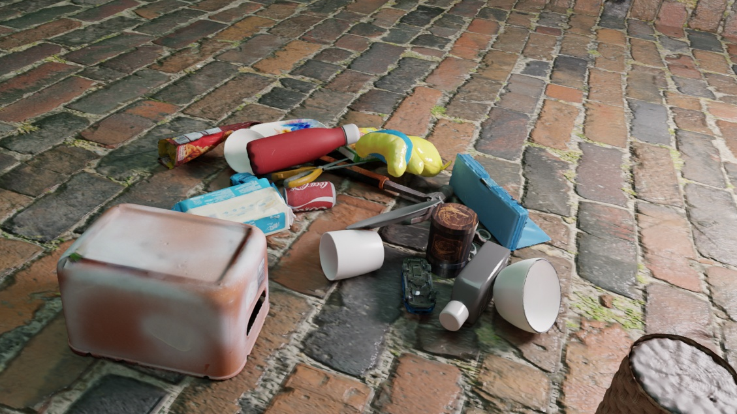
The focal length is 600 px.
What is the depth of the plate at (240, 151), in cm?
128.1
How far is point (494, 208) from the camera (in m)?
1.159
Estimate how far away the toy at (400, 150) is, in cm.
125.4
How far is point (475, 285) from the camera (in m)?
0.938
